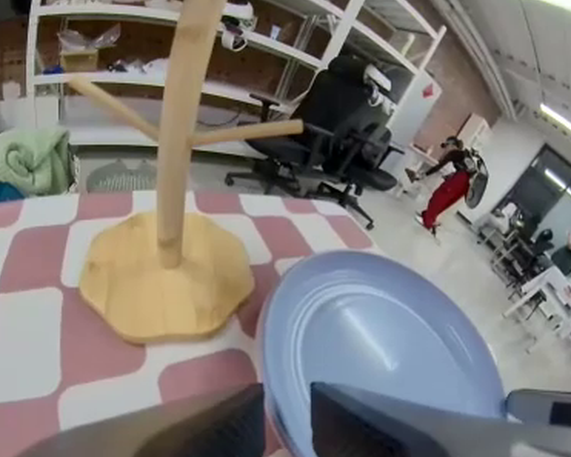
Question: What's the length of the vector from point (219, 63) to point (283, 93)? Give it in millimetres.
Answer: Around 679 millimetres, point to point.

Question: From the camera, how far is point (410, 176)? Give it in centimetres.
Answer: Around 306.1 centimetres.

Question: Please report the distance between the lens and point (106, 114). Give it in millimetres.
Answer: The depth is 1705 millimetres.

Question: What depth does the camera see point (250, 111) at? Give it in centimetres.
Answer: It's 230.0 centimetres away.

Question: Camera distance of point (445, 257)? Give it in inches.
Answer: Roughly 89.9 inches.

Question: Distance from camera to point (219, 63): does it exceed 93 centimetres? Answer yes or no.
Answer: yes

